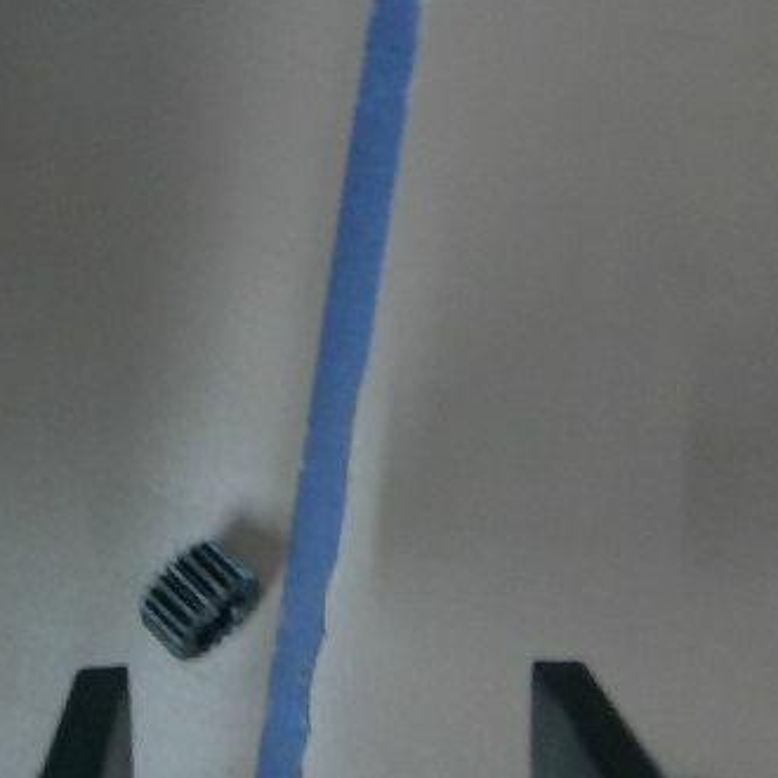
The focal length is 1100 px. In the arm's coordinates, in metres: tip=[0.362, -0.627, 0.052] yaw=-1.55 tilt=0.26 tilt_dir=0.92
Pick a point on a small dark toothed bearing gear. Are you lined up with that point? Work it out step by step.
Small dark toothed bearing gear: pixel (203, 592)
Going straight down, the gripper lands at: (370, 628)
Error right in the image ≈ -0.033 m
Error up in the image ≈ 0.008 m
Image right, in the arm's axes = (cos(yaw), sin(yaw)) = (cos(-1.55), sin(-1.55)) = (0.021, -1.000)
Image up, in the arm's axes = (-sin(yaw), cos(yaw)) = (1.000, 0.021)
Move = error right × image right + error up × image up = -0.033 × (0.021, -1.000) + 0.008 × (1.000, 0.021) = (0.007, 0.033) m
New position = tip + move = (0.362, -0.627) + (0.007, 0.033) = (0.369, -0.594) m
Distance to move = √(0.007² + 0.033²) = 0.034 m
Lined up (within 0.02 m)? 0.034 ≥ 0.02, so no
